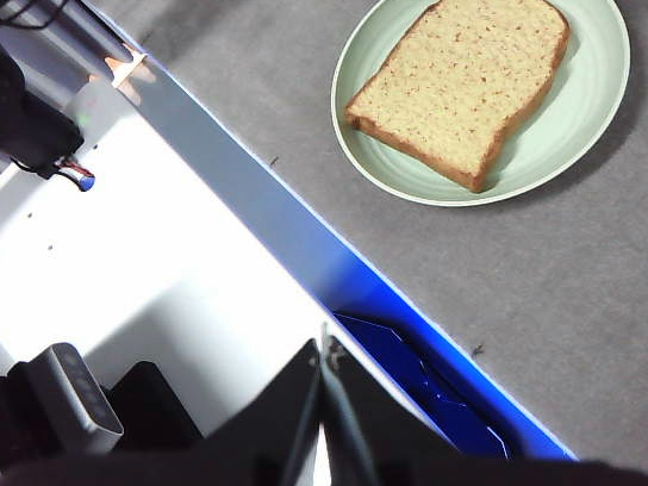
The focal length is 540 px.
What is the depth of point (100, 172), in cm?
50.0
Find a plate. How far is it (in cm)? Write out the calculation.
Position in the image: (594, 99)
Opposite edges: (332, 85), (627, 85)
Size in the image = 627 - 332 = 295 px
Real size ≈ 20.4 cm
Depth = focal length × real size / size in the image = 540 × 20.4 / 295 = 37.3 cm
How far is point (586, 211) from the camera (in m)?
0.335
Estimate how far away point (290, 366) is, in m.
0.111
